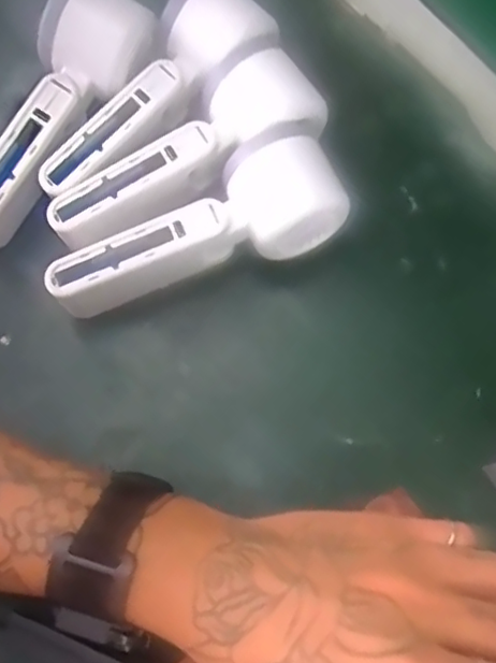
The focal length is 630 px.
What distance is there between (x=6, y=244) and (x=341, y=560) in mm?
264

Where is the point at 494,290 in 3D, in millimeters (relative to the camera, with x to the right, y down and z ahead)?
(146, -24, 375)

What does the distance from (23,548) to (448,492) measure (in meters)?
0.216

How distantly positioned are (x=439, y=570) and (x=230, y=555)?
8.4 cm

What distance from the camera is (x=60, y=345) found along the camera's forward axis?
35.9 cm

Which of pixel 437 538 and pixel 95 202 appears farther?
pixel 95 202

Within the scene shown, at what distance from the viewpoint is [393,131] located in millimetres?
401

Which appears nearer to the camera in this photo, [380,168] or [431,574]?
[431,574]

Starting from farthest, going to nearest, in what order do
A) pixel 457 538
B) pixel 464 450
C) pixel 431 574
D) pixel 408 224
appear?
pixel 408 224 → pixel 464 450 → pixel 457 538 → pixel 431 574

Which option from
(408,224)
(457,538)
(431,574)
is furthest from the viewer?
(408,224)

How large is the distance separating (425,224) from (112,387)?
0.211 metres

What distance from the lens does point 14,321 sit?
363 millimetres

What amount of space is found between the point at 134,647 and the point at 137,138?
0.867 feet

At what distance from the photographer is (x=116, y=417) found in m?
0.349

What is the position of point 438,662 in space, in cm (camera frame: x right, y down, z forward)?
(6.8, 11.9, 21.9)

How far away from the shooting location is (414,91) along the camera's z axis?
409 millimetres

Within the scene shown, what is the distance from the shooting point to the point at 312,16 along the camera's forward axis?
0.425 meters

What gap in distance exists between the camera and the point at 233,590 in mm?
243

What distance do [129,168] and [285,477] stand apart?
7.53 inches

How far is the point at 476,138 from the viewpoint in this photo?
397 millimetres

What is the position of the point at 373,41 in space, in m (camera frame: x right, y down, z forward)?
(0.081, -0.187, 0.421)

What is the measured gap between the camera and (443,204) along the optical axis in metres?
0.391

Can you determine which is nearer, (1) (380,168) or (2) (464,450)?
(2) (464,450)
